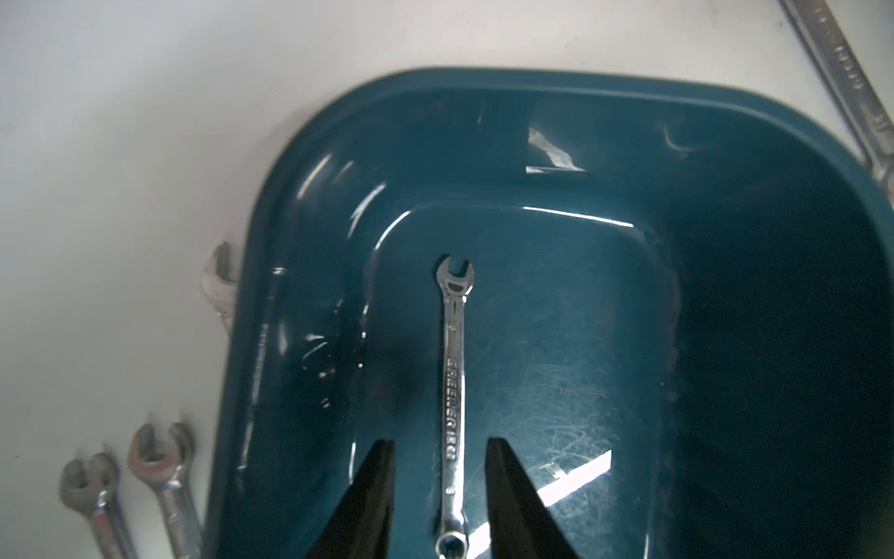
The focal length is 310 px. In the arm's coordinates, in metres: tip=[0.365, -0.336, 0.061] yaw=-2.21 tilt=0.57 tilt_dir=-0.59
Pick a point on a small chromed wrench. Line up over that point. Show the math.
Small chromed wrench: at (457, 292)
Going straight down, the gripper lands at: (446, 408)
Offset right in the picture ≈ 0.005 m
Offset up in the picture ≈ 0.046 m
Picture right, in the arm's axes = (cos(yaw), sin(yaw)) = (cos(-2.21), sin(-2.21)) = (-0.597, -0.803)
Picture up, in the arm's axes = (-sin(yaw), cos(yaw)) = (0.803, -0.597)
Move = offset right · picture right + offset up · picture up = 0.005 · (-0.597, -0.803) + 0.046 · (0.803, -0.597) = (0.034, -0.031) m
New position = tip + move = (0.365, -0.336) + (0.034, -0.031) = (0.399, -0.367) m
Length of the move = √(0.034² + (-0.031)²) = 0.046 m
Lined up to begin with (within 0.02 m)? 0.046 ≥ 0.02, so no
